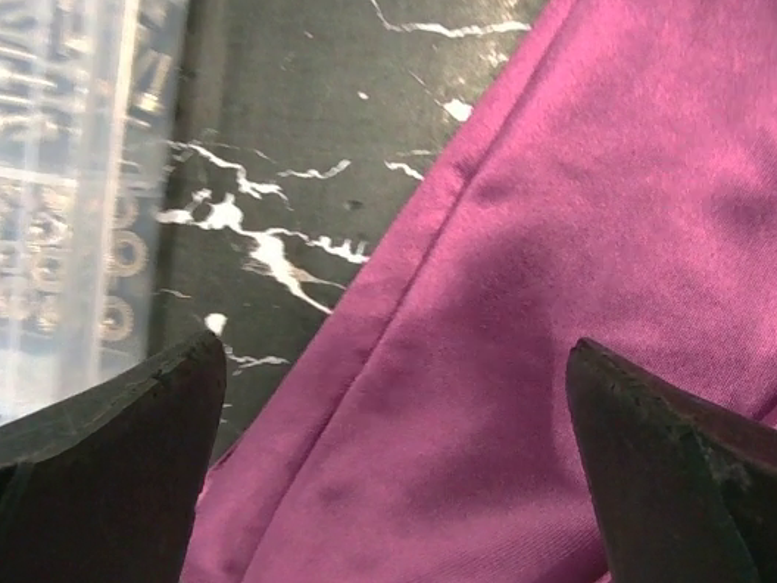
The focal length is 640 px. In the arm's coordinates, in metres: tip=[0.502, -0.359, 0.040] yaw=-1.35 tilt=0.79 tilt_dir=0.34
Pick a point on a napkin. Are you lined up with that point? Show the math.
Napkin: pixel (704, 134)
Where the gripper would land if it went straight down: (405, 327)
Offset right in the image ~ 0.075 m
Offset up in the image ~ 0.051 m
Image right, in the arm's axes = (cos(yaw), sin(yaw)) = (cos(-1.35), sin(-1.35)) = (0.219, -0.976)
Image up, in the arm's axes = (-sin(yaw), cos(yaw)) = (0.976, 0.219)
Move = offset right * image right + offset up * image up = 0.075 * (0.219, -0.976) + 0.051 * (0.976, 0.219) = (0.066, -0.062) m
New position = tip + move = (0.502, -0.359) + (0.066, -0.062) = (0.568, -0.421) m
Length of the move = sqrt(0.066**2 + (-0.062)**2) = 0.091 m
Lined up (within 0.02 m)? 0.091 >= 0.02, so no
